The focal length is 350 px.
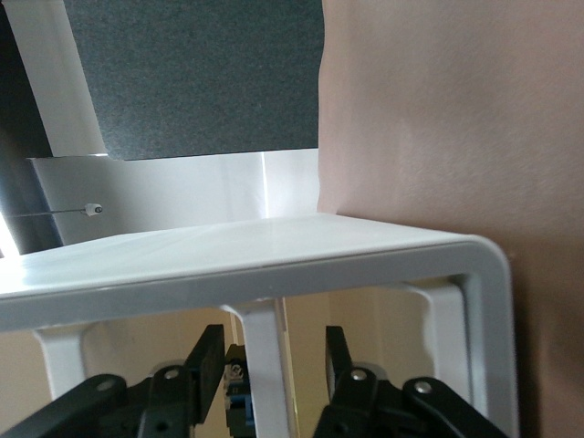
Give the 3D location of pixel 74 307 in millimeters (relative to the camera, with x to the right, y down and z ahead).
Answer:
(-70, 27, 112)

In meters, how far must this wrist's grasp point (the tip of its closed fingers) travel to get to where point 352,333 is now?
0.081

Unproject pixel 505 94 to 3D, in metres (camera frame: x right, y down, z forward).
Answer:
(0.077, -0.047, 0.128)

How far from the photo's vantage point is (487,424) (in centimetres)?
9.1

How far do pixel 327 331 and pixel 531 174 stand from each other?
9.7 centimetres

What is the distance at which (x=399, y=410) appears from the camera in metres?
0.105

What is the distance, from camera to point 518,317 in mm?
131

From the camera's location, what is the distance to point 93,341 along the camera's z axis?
0.123 meters

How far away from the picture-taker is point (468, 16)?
5.74 inches

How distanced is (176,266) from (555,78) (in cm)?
13.5

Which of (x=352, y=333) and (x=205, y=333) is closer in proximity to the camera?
(x=205, y=333)

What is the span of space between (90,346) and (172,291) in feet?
0.128

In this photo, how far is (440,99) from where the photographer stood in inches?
6.87

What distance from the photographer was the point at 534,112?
11.5cm

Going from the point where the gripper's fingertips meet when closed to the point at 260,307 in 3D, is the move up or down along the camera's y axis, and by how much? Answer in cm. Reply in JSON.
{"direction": "up", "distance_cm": 3.4}

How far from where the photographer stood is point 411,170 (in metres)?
0.216

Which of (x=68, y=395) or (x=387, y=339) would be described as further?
(x=387, y=339)

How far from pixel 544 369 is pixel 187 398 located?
118 mm

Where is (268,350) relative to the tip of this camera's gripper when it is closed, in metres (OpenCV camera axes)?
(0.001, -0.018, -0.042)

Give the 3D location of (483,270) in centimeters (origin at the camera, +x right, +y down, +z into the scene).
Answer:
(6.5, 1.6, 12.1)

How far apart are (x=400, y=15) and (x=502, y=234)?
15.1 centimetres

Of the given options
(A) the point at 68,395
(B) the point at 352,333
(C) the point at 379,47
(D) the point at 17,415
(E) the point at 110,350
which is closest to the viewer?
(A) the point at 68,395

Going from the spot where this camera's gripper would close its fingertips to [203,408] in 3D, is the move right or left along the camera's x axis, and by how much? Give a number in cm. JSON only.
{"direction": "left", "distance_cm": 2.3}

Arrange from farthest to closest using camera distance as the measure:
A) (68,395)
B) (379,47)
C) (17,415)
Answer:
(379,47)
(17,415)
(68,395)

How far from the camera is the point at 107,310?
0.112 m

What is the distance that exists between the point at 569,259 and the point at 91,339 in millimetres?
158
